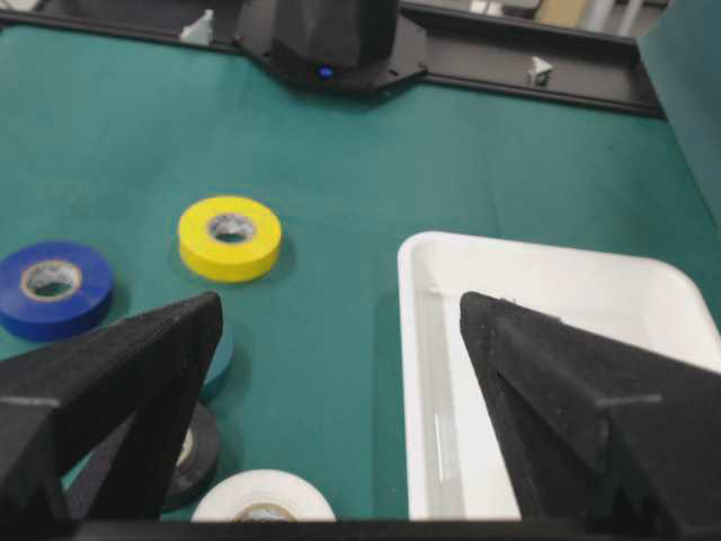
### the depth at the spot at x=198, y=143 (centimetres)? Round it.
63 cm

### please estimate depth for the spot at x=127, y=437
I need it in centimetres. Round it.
12 cm

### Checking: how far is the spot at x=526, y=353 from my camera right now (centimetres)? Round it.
11 cm

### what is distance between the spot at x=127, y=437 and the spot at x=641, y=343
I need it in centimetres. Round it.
48 cm

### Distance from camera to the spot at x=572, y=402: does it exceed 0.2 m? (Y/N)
N

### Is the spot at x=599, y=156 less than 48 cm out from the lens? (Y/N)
N

